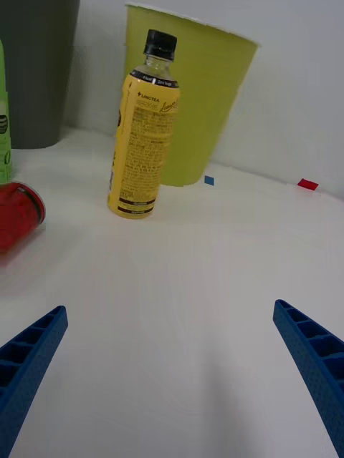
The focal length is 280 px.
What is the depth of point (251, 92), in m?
0.539
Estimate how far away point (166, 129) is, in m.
0.310
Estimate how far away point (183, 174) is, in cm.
47.4
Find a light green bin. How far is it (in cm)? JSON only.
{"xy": [209, 70], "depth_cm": 37.1}
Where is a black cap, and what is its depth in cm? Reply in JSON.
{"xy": [157, 44], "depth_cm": 26.9}
